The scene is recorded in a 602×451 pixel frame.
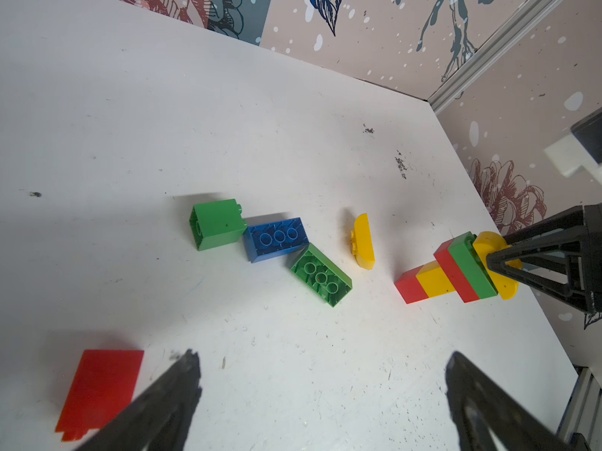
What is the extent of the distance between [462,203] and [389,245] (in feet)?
0.99

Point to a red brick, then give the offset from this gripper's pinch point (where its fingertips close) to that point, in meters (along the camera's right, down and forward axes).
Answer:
[99,386], offset (-0.127, 0.041, 0.067)

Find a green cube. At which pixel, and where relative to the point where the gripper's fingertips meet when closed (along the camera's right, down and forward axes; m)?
[215, 225], offset (-0.084, -0.049, 0.138)

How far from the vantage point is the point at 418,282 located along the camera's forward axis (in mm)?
321

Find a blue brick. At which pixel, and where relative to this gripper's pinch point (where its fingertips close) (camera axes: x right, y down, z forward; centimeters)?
[277, 238], offset (-3.3, -3.6, 18.6)

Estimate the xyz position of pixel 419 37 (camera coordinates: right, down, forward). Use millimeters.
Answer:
(270, -399, 544)

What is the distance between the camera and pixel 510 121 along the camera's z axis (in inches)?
23.34

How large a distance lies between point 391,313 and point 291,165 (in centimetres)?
23.0

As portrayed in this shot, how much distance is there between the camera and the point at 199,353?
8.59 inches

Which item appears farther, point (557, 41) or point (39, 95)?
point (557, 41)

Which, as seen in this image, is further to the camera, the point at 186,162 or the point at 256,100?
the point at 256,100

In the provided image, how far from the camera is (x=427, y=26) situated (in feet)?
1.73

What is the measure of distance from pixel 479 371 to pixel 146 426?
0.323ft

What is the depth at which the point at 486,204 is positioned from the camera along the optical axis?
660 mm

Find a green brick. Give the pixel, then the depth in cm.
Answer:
(321, 276), 27.5 cm

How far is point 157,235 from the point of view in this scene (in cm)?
24.0

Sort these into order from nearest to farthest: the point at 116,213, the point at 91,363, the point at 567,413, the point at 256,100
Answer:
1. the point at 91,363
2. the point at 116,213
3. the point at 256,100
4. the point at 567,413

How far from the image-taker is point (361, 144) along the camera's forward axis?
455mm

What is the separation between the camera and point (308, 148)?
1.257 ft

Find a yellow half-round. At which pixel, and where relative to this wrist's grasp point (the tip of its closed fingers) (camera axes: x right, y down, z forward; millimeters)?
(365, 241), offset (74, -30, 217)

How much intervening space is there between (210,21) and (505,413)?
520 millimetres

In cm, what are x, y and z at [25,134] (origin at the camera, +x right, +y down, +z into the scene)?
(-22.5, -7.0, 22.6)
